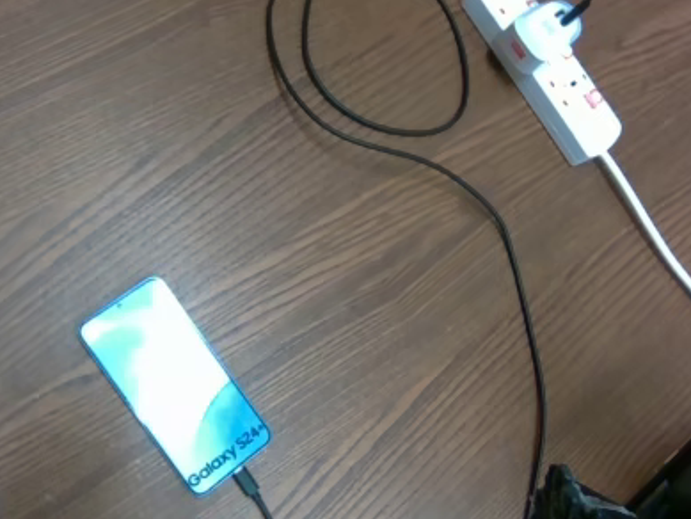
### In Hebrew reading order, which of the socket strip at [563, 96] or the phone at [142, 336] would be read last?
the phone

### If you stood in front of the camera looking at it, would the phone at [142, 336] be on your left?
no

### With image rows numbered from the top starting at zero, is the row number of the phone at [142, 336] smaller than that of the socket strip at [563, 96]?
no

